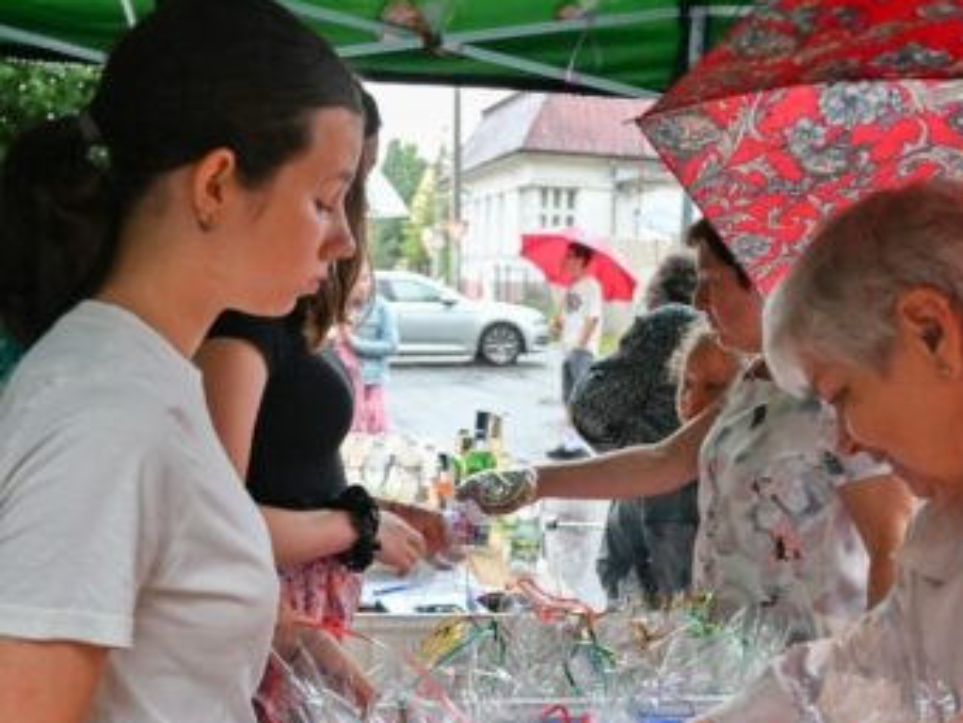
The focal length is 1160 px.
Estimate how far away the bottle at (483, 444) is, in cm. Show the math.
Endpoints: (488, 410), (479, 471)
Physical size ~ 22.3 cm
Size in the image = sqrt((488 - 479)**2 + (471 - 410)**2) = 62 px
Depth = focal length * physical size / size in the image = 1160 * 22.3 / 62 = 417.2 cm
